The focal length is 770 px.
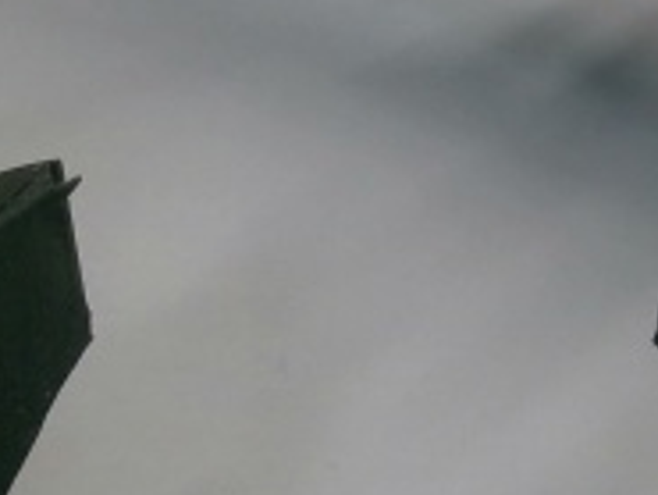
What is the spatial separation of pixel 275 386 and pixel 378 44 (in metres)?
0.129

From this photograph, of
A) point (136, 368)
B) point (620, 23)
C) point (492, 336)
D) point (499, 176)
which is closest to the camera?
point (136, 368)

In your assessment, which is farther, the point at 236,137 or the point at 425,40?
the point at 425,40

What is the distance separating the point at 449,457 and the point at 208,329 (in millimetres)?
69

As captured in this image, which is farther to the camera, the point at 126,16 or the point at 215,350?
the point at 126,16

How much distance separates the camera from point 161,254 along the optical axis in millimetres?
199

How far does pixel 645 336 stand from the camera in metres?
0.231

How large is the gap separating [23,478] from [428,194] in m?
0.137

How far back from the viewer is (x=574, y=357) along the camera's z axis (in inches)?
8.64

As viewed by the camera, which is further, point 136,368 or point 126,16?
point 126,16

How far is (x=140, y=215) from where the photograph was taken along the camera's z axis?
0.203m

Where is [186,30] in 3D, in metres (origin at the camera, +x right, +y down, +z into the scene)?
(-0.044, -0.067, 0.241)

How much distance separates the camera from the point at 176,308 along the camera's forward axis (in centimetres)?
19.2

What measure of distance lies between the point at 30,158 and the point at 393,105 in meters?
0.112

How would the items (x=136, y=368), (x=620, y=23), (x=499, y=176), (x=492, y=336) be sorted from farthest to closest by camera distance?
(x=620, y=23), (x=499, y=176), (x=492, y=336), (x=136, y=368)

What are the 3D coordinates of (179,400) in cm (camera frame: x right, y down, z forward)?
(-3.5, 3.6, 18.0)

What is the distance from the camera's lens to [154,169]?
211mm

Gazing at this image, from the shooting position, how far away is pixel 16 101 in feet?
0.688

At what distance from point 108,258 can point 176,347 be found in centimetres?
2.9

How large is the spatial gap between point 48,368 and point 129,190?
0.117m

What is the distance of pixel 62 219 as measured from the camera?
0.319 ft

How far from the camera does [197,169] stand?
0.707 feet

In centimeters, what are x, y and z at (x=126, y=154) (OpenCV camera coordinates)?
(-5.5, -2.5, 21.1)
